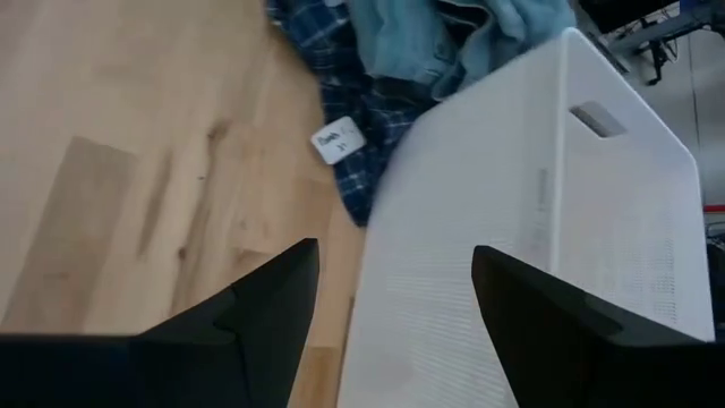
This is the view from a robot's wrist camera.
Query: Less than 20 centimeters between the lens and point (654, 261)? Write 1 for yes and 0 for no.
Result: 0
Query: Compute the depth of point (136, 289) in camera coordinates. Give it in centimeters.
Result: 27.5 centimeters
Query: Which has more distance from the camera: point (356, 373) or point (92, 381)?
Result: point (356, 373)
